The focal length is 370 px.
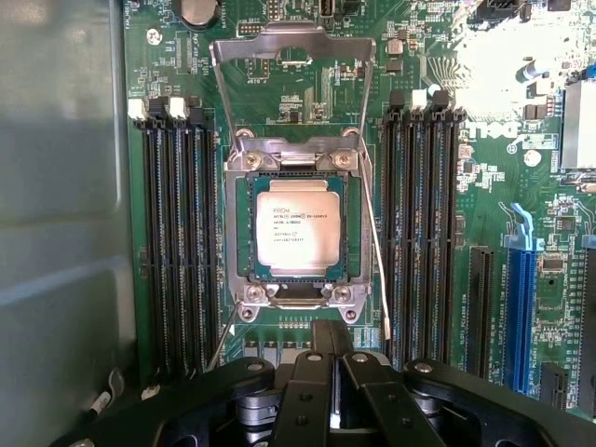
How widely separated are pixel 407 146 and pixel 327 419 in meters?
0.143

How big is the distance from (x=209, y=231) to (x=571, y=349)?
0.204 meters

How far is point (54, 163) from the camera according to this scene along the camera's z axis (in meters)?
0.142

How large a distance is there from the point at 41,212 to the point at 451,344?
200 mm

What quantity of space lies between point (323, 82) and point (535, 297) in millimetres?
159

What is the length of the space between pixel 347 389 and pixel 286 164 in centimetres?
11.4

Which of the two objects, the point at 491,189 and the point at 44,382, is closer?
the point at 44,382

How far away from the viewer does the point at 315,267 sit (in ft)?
0.617

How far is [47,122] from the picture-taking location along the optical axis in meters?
0.138

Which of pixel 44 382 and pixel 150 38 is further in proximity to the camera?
pixel 150 38

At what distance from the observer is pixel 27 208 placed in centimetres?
12.8

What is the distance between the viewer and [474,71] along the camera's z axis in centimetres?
18.3

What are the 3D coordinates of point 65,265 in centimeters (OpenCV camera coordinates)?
(-9.5, 1.6, 15.0)

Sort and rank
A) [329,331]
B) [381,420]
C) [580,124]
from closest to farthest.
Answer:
[381,420] → [329,331] → [580,124]

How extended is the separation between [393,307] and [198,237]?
0.359 feet

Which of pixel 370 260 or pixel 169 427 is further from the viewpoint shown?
pixel 370 260

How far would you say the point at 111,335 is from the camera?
0.620ft

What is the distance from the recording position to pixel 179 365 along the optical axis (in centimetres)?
20.2

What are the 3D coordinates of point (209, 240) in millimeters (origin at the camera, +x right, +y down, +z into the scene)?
(-47, 7, 195)

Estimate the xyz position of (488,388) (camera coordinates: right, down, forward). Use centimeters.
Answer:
(4.8, 4.1, 9.1)

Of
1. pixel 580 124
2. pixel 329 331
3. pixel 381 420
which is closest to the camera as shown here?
pixel 381 420

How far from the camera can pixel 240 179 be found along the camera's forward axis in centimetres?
19.0

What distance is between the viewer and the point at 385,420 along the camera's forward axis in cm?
7.5
